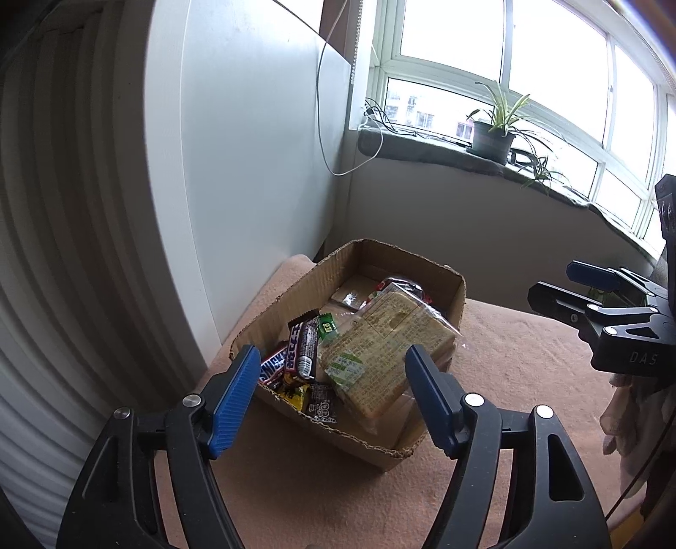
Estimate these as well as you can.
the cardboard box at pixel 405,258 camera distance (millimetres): 353
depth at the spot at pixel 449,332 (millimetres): 207
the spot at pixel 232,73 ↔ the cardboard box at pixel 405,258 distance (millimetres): 310
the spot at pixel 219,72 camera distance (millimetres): 151
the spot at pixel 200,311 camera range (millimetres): 219
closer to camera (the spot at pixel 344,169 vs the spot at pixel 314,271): spot at pixel 314,271
